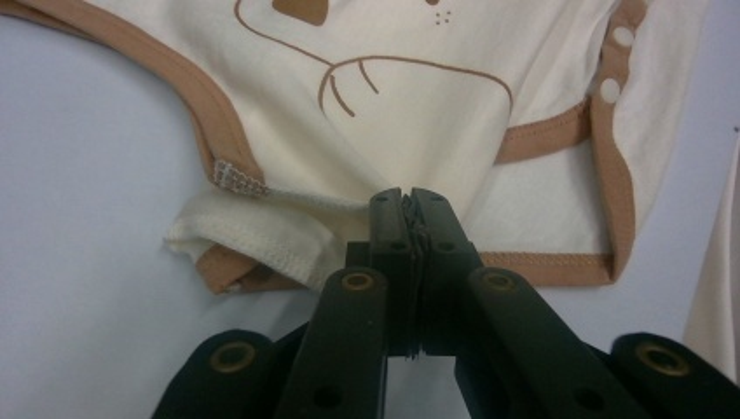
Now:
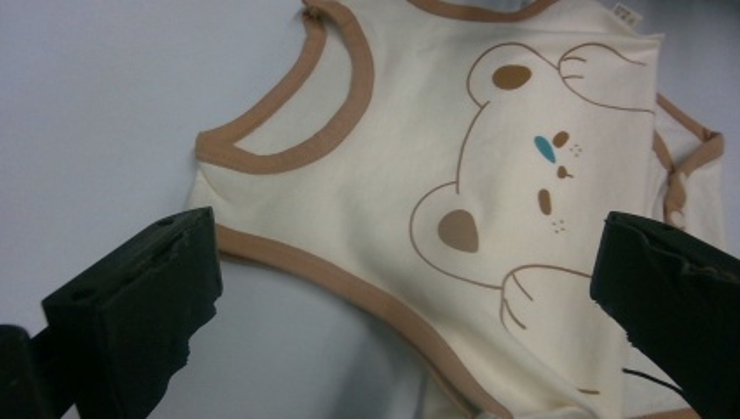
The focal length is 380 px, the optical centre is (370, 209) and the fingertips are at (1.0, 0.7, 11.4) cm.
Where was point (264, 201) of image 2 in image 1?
out of view
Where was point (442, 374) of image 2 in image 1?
[202, 130]
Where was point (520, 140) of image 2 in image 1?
out of view
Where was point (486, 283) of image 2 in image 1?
[312, 54]
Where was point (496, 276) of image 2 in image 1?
[333, 55]
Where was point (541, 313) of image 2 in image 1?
[384, 107]
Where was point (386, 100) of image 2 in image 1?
out of view
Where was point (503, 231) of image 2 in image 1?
[364, 12]
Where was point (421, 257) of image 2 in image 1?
[237, 17]
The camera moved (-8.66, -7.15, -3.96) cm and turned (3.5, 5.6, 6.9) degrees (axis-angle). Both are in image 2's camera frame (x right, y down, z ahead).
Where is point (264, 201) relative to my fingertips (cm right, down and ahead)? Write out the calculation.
Match in image 1: out of view, so can't triangulate
Depth ≈ 18.1 cm
Right of the camera = (x - centre x) · depth / focal length = (264 - 370) · 18.1 / 380 = -5.0 cm
Down from the camera = (y - centre y) · depth / focal length = (201 - 209) · 18.1 / 380 = -0.4 cm
From the fingertips = (right, down, depth) - fingertips = (-5.0, -0.4, 18.1) - (1.0, 0.7, 11.4) = (-6.0, -1.1, 6.7) cm
Would the fingertips close on that exact spot? no
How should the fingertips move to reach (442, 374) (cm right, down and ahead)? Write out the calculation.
Match in image 1: (202, 130)
Lens distortion: small
With the camera's turn undone = (202, 130) rotated by (-3.5, -5.6, -6.9) degrees = (150, 174)
Disparity in x = 150 - 442 = -292 px
Pixels from centre = 150 - 370 = -220 px
Depth = (focal length · move right - pixels from centre · move ahead) / disparity = (380 · (-8.66) - (-220) · (-3.96)) / (-292) = (-3290.8 - 871.2) / (-292) = -4162 / (-292) = 14.3 cm
Right of the camera = (x - centre x) · depth / focal length = (442 - 370) · 14.3 / 380 = 2.7 cm
Down from the camera = (y - centre y) · depth / focal length = (374 - 209) · 14.3 / 380 = 6.2 cm
From the fingertips = (right, down, depth) - fingertips = (2.7, 6.2, 14.3) - (1.0, 0.7, 11.4) = (1.7, 5.5, 2.9) cm
Would the fingertips close on that exact spot? no
